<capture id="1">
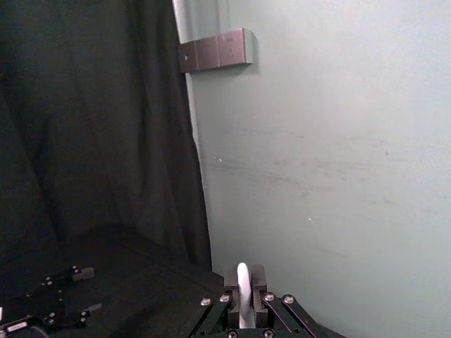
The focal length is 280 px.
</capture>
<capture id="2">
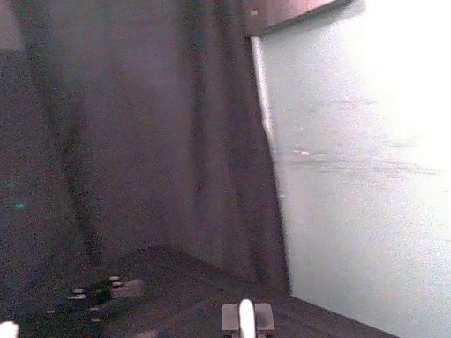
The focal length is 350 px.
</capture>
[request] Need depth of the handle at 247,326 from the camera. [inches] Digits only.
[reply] 5.5
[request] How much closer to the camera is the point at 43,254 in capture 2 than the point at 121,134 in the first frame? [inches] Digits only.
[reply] 6.2
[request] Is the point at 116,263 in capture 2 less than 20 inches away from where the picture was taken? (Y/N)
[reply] N
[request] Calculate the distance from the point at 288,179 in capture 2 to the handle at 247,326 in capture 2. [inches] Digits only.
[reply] 30.6
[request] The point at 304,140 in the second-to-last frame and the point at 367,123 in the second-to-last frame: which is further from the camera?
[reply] point at 304,140 in the second-to-last frame
